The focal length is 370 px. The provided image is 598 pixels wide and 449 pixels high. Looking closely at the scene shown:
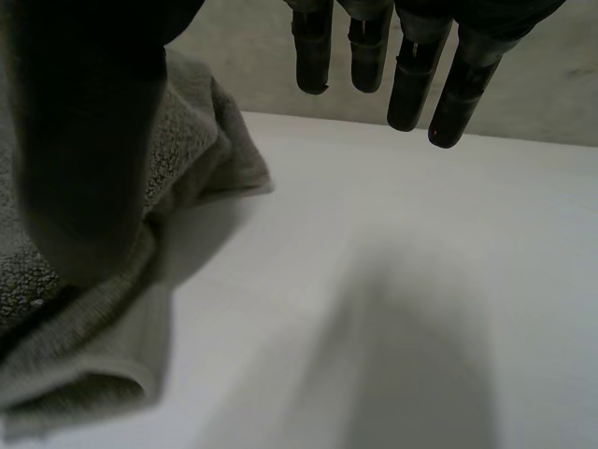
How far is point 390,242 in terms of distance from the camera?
340mm

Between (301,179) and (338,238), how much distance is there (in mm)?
152

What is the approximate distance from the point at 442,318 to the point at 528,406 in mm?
71

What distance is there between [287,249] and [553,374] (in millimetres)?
217

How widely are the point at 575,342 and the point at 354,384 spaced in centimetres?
14.8

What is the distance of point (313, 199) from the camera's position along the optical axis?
42.4 centimetres

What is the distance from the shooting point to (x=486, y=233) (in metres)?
0.340

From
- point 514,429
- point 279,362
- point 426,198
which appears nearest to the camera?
point 514,429

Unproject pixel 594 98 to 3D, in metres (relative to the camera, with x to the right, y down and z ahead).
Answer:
(0.457, -0.188, 0.558)

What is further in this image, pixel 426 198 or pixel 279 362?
pixel 426 198

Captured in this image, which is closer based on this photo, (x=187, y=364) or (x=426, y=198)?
(x=187, y=364)

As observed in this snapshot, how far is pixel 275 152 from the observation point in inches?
22.62

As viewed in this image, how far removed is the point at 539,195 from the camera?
1.297 ft

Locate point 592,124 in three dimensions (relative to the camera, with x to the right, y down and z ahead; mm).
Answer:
(467, -152, 573)

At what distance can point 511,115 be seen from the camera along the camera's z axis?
0.612m

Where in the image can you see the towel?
(85, 366)

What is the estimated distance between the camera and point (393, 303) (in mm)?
278

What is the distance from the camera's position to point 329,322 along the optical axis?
10.68 inches
